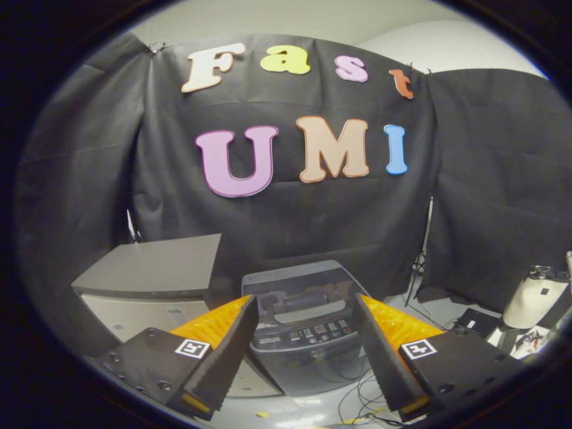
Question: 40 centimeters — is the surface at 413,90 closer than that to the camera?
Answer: nope

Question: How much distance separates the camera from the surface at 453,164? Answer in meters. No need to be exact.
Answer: 0.80 meters

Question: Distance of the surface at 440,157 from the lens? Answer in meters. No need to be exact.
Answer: 0.87 meters

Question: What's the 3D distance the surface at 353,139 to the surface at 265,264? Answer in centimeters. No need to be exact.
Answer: 69 centimeters

